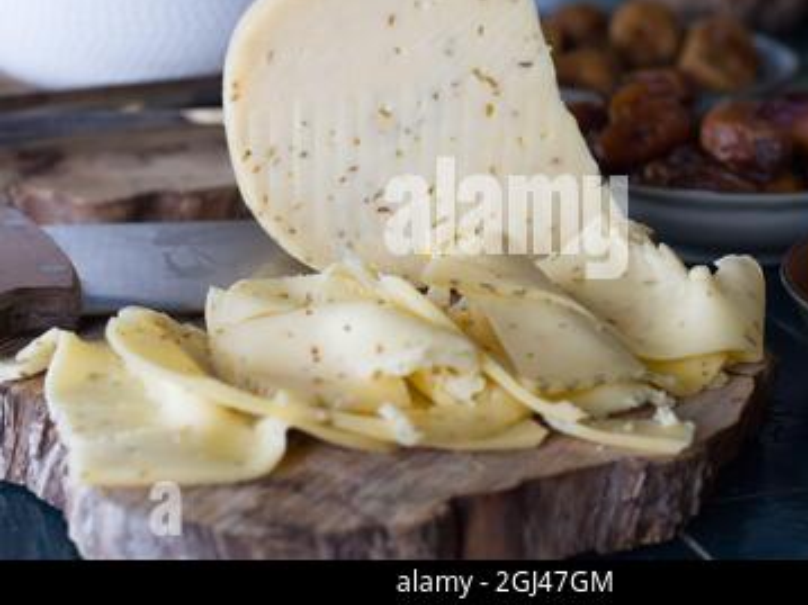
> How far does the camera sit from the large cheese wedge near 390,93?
86.4 centimeters
